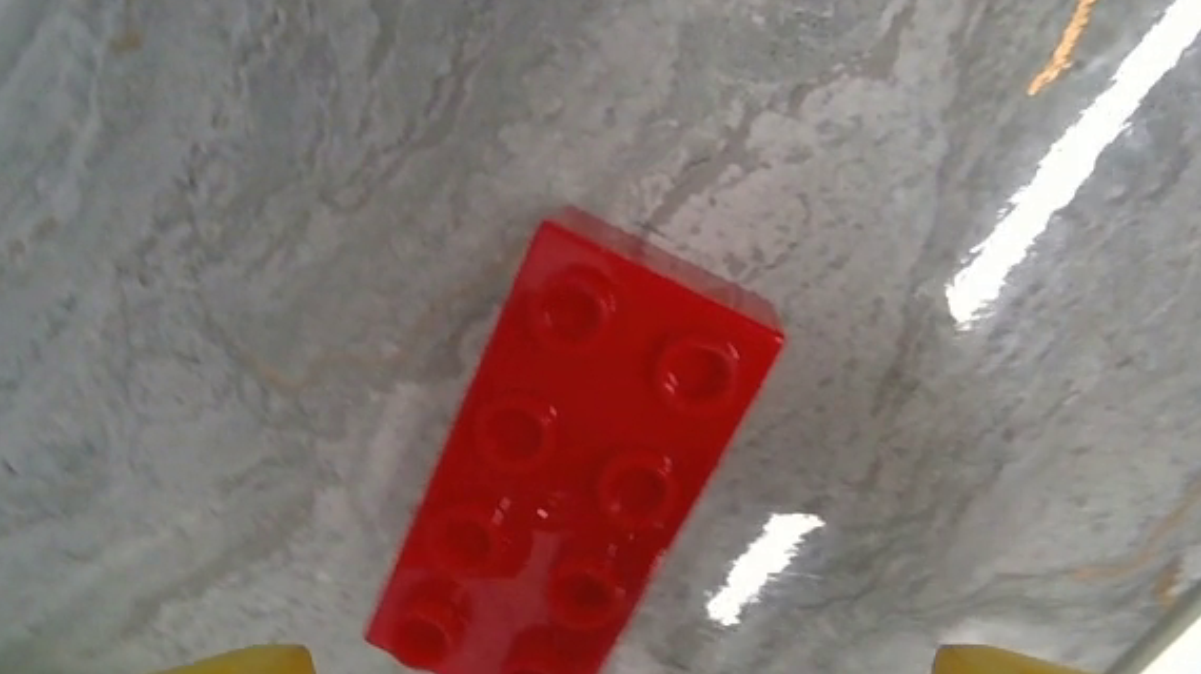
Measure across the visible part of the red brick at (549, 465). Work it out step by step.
Actual size ≈ 3.1 cm
Edges: (456, 420), (678, 527)
Size in the image = √((678 - 456)² + (527 - 420)²) = 246 px
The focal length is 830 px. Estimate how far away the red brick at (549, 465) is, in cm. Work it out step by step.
Distance = focal length × actual size / size in the image = 830 × 3.1 / 246 = 10.5 cm
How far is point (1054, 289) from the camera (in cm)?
10.8
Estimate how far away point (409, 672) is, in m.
0.137
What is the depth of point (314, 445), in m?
0.126
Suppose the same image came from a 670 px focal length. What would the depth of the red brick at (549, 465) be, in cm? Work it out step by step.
Distance = focal length × actual size / size in the image = 670 × 3.1 / 246 = 8.4 cm
